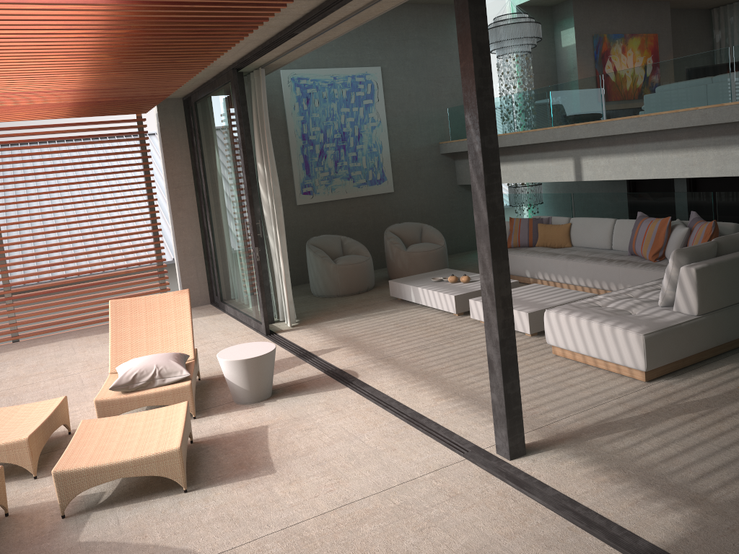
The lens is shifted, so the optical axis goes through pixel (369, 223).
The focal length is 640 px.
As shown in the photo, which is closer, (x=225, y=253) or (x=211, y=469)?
(x=211, y=469)

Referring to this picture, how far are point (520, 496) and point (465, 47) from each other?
7.83ft

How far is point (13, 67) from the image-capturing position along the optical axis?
187 inches

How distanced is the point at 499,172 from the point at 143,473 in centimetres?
264

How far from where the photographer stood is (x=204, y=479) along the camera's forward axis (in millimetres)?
3867

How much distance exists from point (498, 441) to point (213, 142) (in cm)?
548

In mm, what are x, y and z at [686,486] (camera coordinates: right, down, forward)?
(1584, 1315, 3186)

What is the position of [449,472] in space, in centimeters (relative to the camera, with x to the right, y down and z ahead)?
(46, 142, 362)

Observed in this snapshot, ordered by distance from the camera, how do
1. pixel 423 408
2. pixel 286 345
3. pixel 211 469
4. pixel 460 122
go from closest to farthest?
pixel 211 469 → pixel 423 408 → pixel 286 345 → pixel 460 122

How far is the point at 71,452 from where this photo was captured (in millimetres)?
3785

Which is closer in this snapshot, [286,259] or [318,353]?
[318,353]

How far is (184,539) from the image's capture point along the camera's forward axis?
3.24m

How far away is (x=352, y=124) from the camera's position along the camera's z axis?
1016cm

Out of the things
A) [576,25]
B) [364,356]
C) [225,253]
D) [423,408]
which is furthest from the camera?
[576,25]

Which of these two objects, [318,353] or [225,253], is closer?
[318,353]

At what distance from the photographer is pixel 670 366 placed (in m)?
4.65

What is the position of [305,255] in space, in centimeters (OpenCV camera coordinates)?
(-99, 50, 991)

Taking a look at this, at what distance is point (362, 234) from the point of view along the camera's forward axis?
34.0 ft

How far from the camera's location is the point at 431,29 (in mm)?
10829

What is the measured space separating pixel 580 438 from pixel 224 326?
16.4 ft

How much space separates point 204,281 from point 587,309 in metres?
5.79

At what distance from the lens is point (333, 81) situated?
999 cm

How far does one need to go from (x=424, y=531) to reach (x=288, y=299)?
445cm
